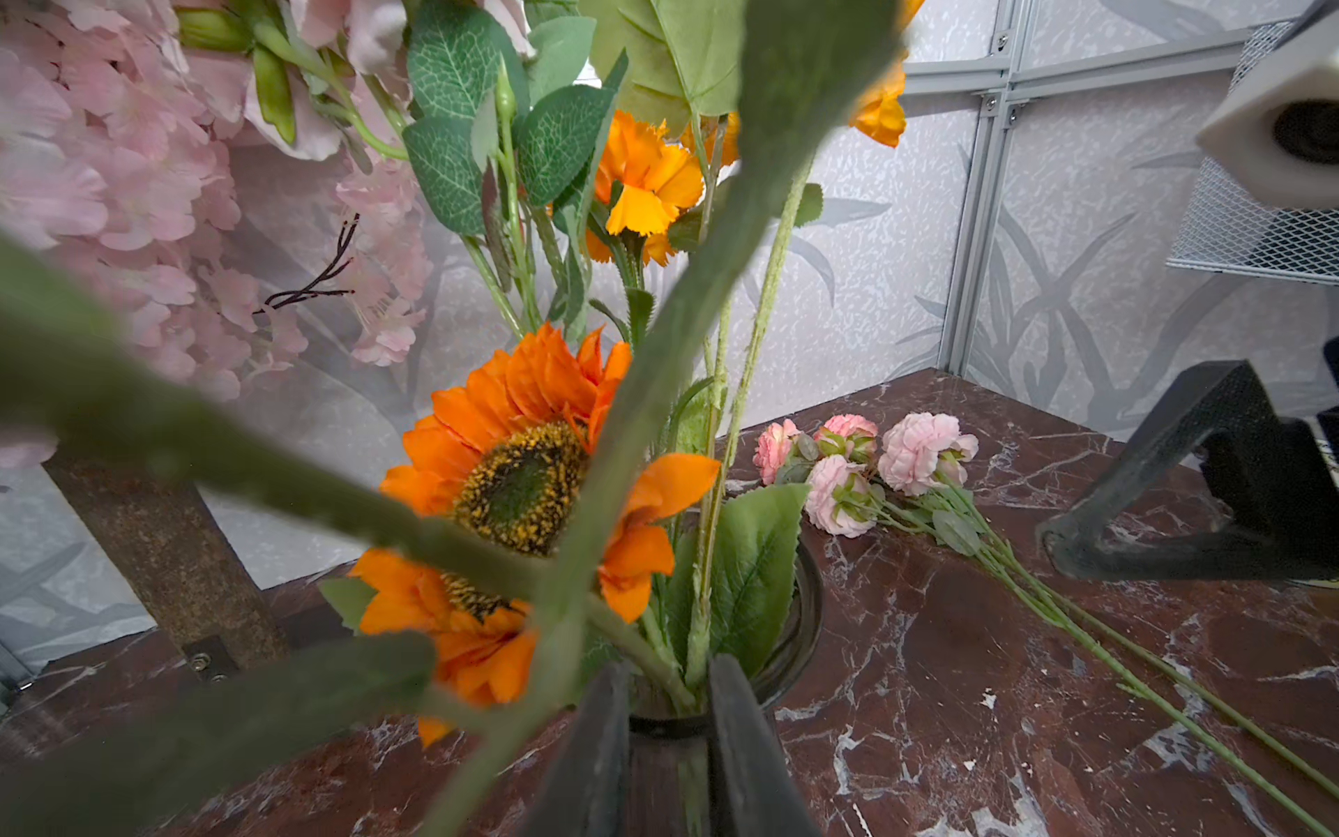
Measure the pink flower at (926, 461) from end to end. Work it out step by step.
Real span ≈ 6.9 cm
Edges: (919, 494), (937, 414)
Apparent span = √((937 − 919)² + (494 − 414)²) = 82 px
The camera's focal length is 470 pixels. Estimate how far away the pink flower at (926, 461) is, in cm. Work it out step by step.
Distance from the camera = focal length × real span / apparent span = 470 × 6.9 / 82 = 39.5 cm
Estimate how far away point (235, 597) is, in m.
0.338
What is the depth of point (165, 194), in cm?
23.1
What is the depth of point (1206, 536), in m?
0.155
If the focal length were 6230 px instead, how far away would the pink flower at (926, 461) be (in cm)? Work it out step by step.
Distance from the camera = focal length × real span / apparent span = 6230 × 6.9 / 82 = 524.2 cm
